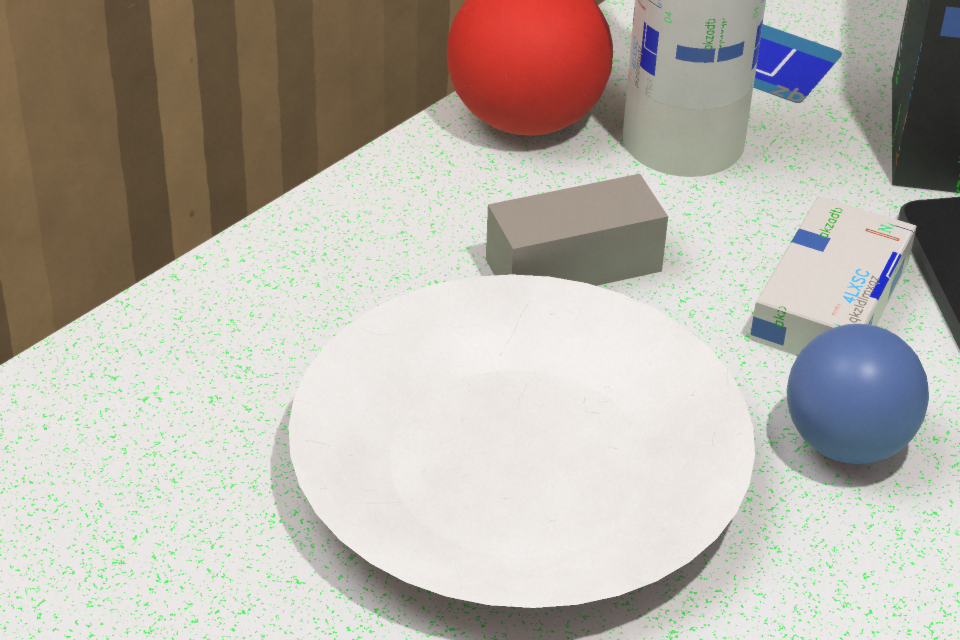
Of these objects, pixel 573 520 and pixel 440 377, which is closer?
pixel 573 520

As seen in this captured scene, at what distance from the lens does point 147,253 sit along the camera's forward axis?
1463mm

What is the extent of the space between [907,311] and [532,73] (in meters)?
0.203

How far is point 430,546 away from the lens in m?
0.775

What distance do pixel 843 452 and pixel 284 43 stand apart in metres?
0.766

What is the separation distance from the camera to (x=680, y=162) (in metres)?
0.959

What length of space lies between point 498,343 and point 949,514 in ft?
0.657

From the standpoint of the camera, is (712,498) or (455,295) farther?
(455,295)

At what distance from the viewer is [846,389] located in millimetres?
788

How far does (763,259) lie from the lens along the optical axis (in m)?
0.920

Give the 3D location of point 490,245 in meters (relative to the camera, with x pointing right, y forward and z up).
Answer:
(0.005, 0.902, 0.033)

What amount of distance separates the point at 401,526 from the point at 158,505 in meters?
0.099

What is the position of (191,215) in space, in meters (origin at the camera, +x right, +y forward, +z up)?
(-0.212, 1.479, 0.077)

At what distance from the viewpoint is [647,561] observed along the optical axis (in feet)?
2.493

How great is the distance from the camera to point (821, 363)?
79.7 centimetres

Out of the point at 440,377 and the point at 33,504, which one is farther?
the point at 440,377

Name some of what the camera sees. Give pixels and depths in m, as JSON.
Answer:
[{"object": "ball", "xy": [857, 393], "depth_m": 0.787}, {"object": "plate", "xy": [521, 441], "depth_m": 0.824}]

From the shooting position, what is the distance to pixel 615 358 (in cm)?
85.3
